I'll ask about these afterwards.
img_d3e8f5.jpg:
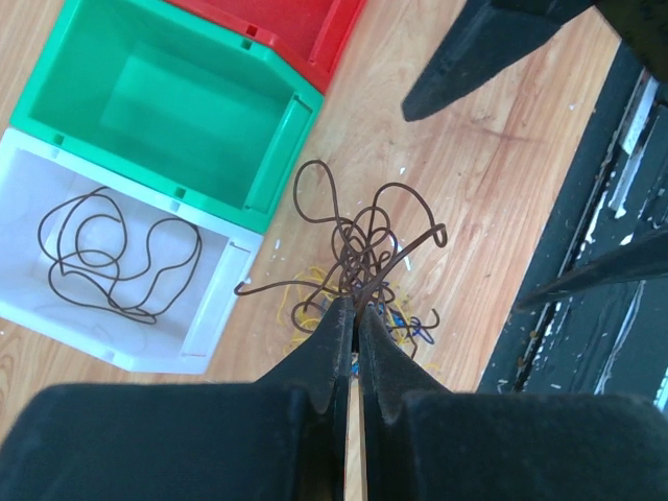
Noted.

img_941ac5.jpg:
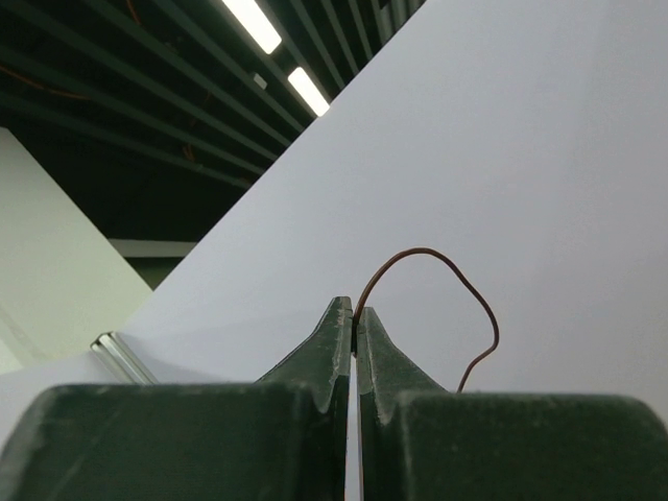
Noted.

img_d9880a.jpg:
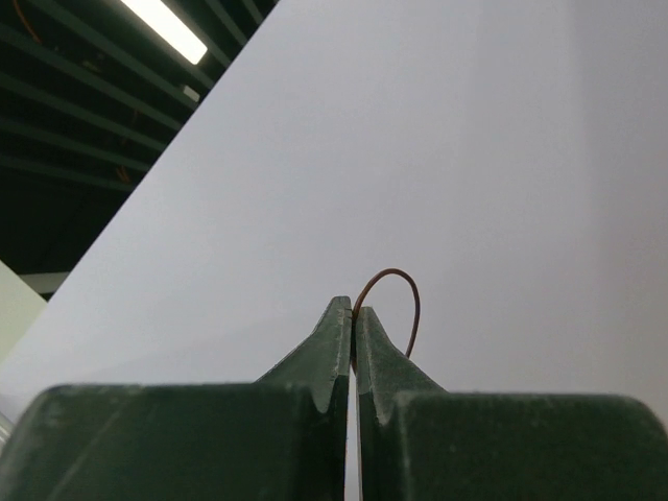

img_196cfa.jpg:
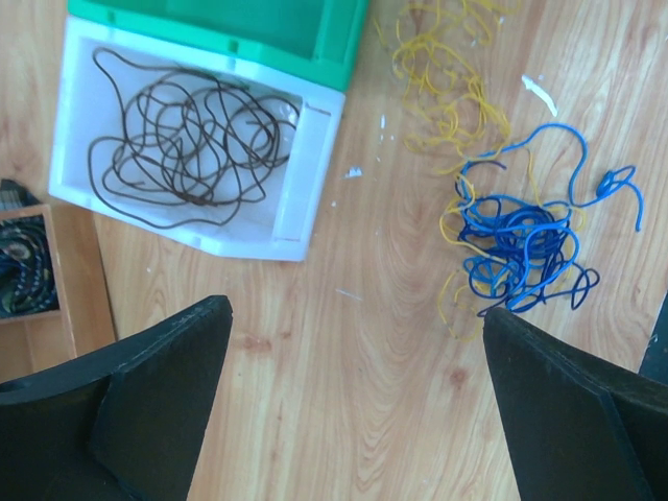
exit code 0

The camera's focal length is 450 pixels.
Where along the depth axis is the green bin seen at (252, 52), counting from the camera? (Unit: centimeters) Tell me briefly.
I'd estimate 26.4 cm.

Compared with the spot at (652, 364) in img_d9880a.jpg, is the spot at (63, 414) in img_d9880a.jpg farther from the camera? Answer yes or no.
No.

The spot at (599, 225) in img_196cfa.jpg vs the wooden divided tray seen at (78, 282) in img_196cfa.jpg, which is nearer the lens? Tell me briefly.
Should be the spot at (599, 225) in img_196cfa.jpg.

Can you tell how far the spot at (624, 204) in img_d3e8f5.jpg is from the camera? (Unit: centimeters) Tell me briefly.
Close to 39.3 cm.

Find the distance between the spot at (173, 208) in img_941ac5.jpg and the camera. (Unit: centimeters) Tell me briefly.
259.1 cm, roughly.

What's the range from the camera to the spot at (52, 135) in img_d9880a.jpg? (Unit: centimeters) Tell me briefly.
Maybe 180.9 cm.

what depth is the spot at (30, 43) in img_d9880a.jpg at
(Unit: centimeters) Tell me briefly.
The depth is 149.2 cm.

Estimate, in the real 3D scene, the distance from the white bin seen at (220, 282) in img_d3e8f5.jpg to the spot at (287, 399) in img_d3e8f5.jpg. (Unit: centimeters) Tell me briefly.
Approximately 32.3 cm.

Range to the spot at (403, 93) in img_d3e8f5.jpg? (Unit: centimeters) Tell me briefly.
39.3 cm.

